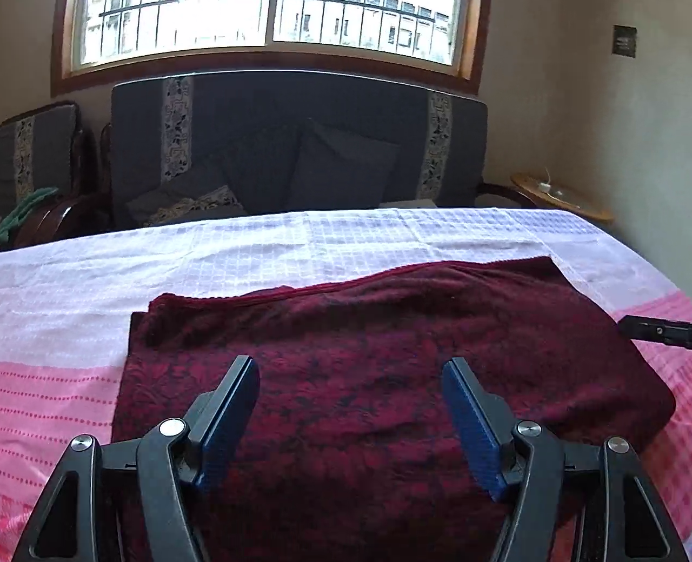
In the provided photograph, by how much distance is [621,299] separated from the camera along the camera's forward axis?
0.380 metres

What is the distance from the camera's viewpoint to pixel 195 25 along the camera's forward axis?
104.4 centimetres

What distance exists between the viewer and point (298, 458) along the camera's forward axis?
5.62 inches

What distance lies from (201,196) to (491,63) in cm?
144.9

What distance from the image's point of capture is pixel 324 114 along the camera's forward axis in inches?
42.01

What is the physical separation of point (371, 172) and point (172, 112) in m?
0.746

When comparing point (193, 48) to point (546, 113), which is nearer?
point (193, 48)

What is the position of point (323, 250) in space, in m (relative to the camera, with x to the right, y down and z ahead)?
(-0.027, -0.037, 0.404)

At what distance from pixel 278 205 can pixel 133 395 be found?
1045 millimetres

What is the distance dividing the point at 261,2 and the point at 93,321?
150.3 cm

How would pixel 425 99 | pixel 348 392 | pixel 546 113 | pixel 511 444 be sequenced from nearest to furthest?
pixel 511 444, pixel 348 392, pixel 425 99, pixel 546 113

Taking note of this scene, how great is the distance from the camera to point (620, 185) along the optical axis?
3.894 ft

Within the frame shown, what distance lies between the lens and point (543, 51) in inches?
49.47

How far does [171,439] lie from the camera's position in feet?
0.226

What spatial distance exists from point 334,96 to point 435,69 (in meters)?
0.633

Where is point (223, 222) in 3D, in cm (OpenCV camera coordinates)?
(-17.2, -8.1, 44.1)

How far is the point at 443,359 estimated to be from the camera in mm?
204

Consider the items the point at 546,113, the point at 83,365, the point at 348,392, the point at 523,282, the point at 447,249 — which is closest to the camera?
the point at 348,392

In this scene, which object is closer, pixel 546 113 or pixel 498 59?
pixel 498 59

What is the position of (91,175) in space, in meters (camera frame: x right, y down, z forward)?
(-0.997, -0.404, 0.969)

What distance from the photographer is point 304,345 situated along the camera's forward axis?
0.678 feet

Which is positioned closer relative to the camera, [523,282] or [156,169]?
[523,282]

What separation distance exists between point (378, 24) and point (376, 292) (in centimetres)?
160.5
